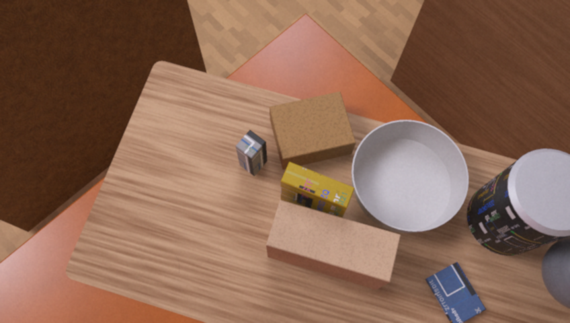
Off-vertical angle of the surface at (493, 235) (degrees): 0
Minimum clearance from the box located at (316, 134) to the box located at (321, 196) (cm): 2.1
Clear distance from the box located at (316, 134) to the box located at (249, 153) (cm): 1.3
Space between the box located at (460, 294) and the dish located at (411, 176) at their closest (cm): 4.0
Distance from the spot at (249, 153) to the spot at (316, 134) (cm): 7.4
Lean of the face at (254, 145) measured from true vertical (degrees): 90
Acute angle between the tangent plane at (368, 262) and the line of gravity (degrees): 90
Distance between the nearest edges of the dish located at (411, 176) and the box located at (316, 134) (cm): 0.4
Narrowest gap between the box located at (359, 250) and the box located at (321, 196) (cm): 0.5
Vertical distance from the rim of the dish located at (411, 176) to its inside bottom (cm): 3.4
